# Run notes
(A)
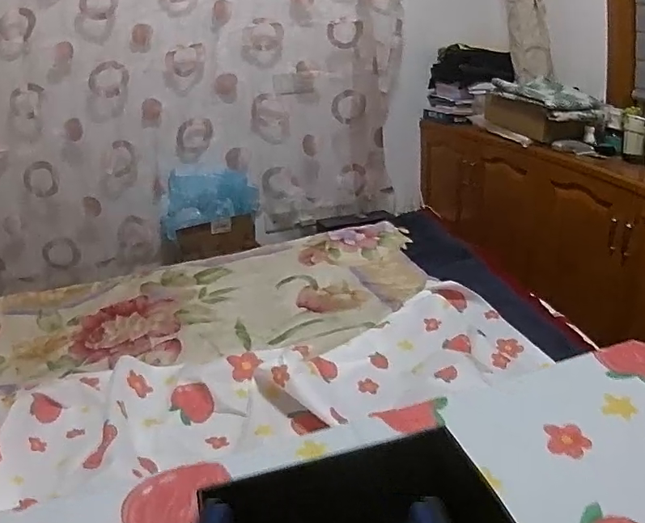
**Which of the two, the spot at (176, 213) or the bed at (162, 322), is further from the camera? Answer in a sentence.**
It would be the spot at (176, 213).

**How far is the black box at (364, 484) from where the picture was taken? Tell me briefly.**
0.23 metres or so.

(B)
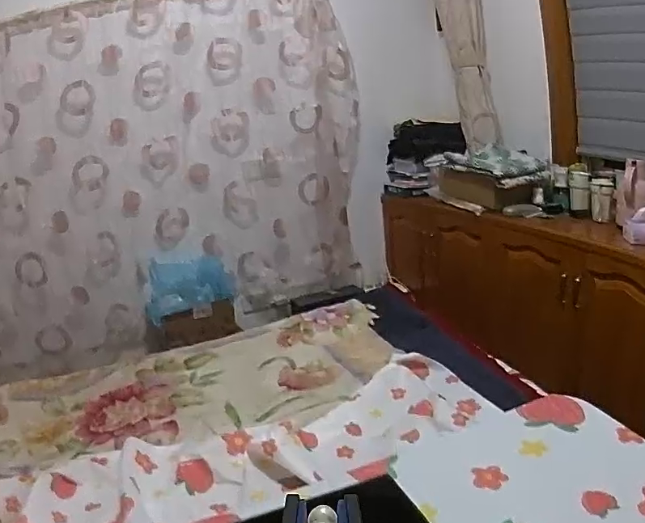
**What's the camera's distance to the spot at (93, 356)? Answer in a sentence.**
Its depth is about 1.99 metres.

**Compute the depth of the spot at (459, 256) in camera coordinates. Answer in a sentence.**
I'd estimate 2.00 metres.

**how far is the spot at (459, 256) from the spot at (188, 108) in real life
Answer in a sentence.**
I'd say 1.28 metres.

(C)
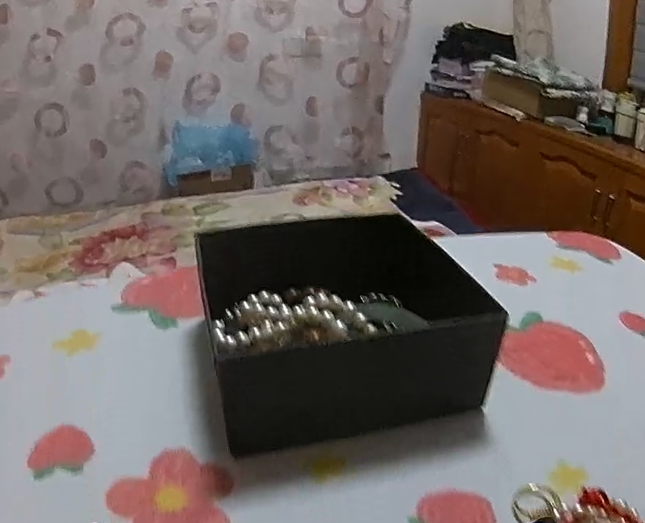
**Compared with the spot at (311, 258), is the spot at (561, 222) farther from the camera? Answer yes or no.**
Yes

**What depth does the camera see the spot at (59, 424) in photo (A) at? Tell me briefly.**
0.72 metres.

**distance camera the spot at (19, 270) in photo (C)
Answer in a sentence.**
Its depth is about 1.02 metres.

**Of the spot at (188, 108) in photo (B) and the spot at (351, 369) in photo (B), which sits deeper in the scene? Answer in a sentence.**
I'd go with the spot at (188, 108) in photo (B).

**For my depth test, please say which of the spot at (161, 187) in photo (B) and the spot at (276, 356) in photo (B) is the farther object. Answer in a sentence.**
The spot at (161, 187) in photo (B) sits farther back.

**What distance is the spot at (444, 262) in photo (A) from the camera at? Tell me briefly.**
1.23 metres from the camera.

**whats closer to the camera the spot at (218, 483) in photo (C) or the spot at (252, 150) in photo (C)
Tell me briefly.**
The spot at (218, 483) in photo (C).

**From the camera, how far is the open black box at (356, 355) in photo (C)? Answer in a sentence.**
That's 0.19 metres.

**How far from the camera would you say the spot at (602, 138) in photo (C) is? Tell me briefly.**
1.54 metres.

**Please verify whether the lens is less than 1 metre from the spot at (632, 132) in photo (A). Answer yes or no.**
No

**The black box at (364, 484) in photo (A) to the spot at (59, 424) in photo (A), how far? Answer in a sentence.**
The distance is about 0.69 metres.

